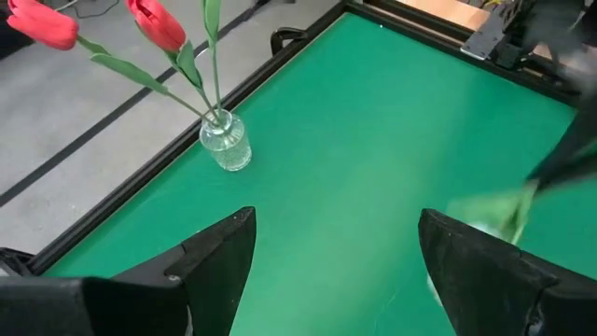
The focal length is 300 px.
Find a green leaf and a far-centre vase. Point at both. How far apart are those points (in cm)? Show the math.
Green leaf: pixel (118, 65), depth ≈ 30.3 cm
Far-centre vase: pixel (225, 139), depth ≈ 45.5 cm
Offset across the image ≈ 9.2 cm
Depth offset = 45.5 − 30.3 = 15.2 cm
Straight-line distance = √(offset across the image² + depth offset²) = √(9.2² + 15.2²) = 17.8 cm
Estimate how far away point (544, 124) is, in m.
0.524
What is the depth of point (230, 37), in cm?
200.7
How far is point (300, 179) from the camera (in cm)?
50.6
